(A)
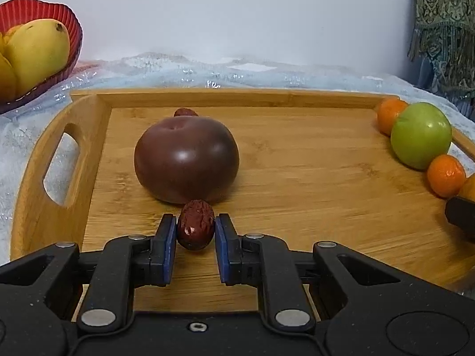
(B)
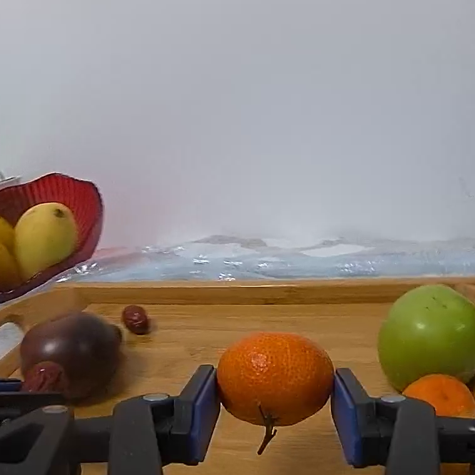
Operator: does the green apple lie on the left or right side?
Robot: right
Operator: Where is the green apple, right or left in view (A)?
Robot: right
